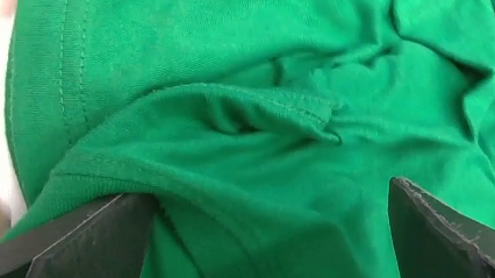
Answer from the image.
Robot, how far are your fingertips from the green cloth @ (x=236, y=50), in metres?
Approximately 0.060 m.
